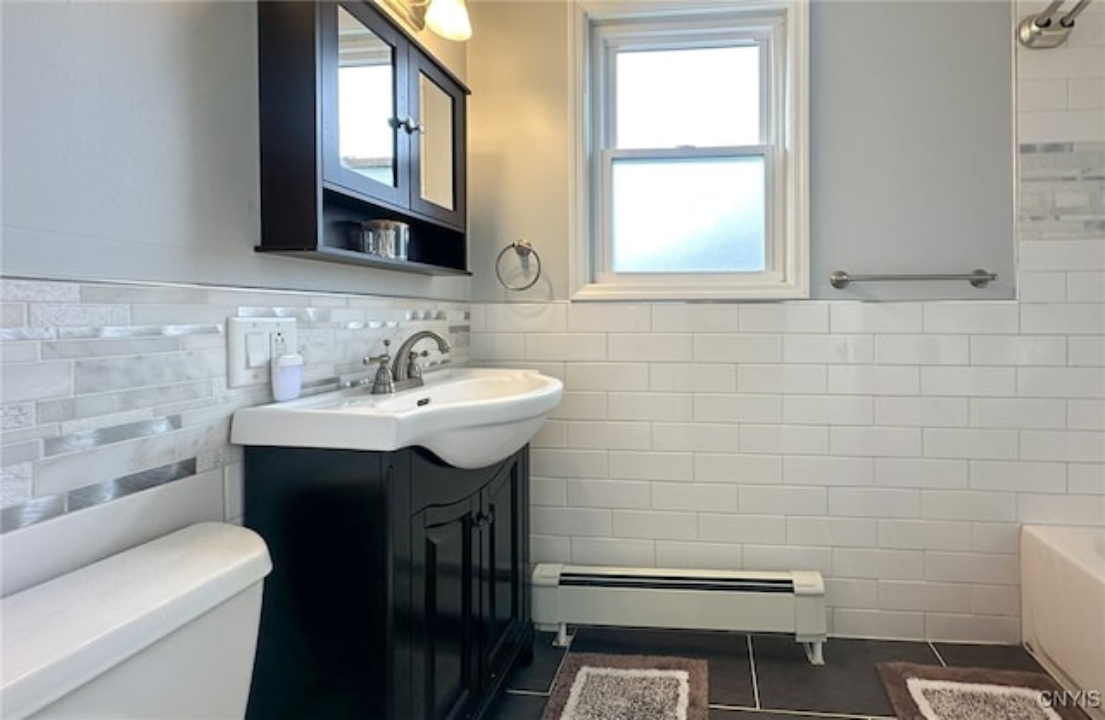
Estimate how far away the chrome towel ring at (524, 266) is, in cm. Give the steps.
Opposite edges: (518, 240), (518, 292)
Actual size ~ 18.4 cm
Size in pixels = 292 - 240 = 52 px
Focal length ~ 700 px
Depth = focal length * actual size / size in pixels = 700 * 18.4 / 52 = 247.7 cm
